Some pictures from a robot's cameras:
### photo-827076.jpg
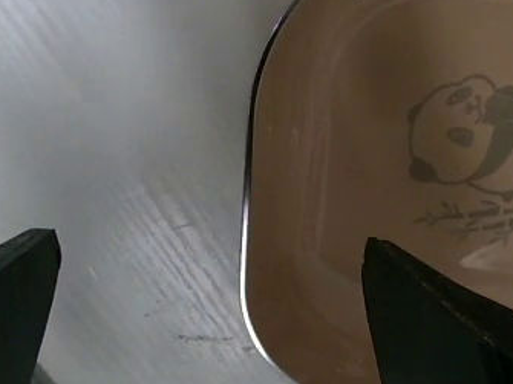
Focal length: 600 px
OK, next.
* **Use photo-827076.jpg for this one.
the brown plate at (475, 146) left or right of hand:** Right
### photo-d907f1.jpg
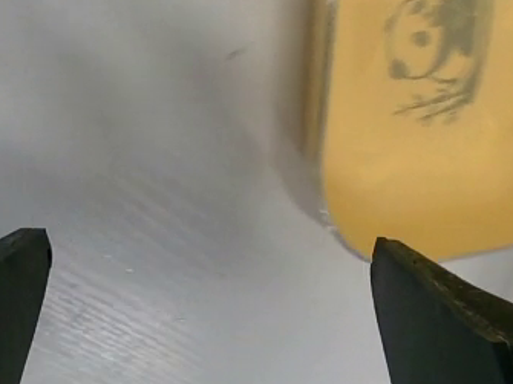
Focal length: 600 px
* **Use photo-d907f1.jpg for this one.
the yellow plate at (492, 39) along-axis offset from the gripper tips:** 11.8 centimeters
